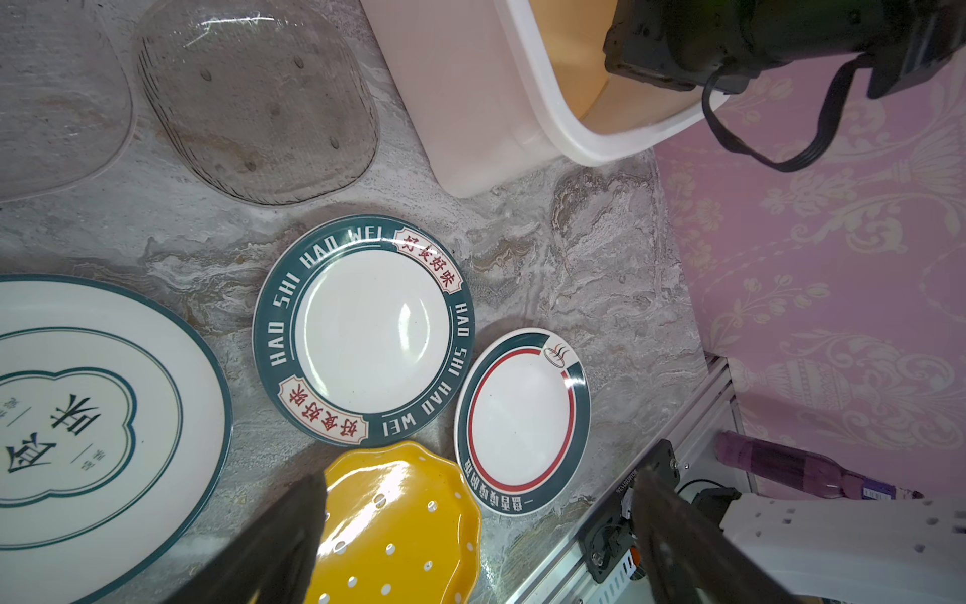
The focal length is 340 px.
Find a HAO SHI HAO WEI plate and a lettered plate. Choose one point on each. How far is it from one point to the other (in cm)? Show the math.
HAO SHI HAO WEI plate: pixel (364, 330), depth ≈ 29.3 cm
Lettered plate: pixel (521, 431), depth ≈ 37.5 cm
Gap across the image ≈ 18.4 cm
Depth gap = 37.5 − 29.3 = 8.2 cm
Distance = √(gap across the image² + depth gap²) = √(18.4² + 8.2²) = 20.1 cm
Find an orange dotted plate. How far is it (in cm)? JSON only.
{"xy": [400, 537], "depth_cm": 30.0}
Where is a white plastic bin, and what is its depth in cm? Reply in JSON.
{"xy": [464, 53], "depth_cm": 21.3}
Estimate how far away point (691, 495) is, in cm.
53.4
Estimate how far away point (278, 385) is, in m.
0.250
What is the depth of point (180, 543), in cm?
23.0
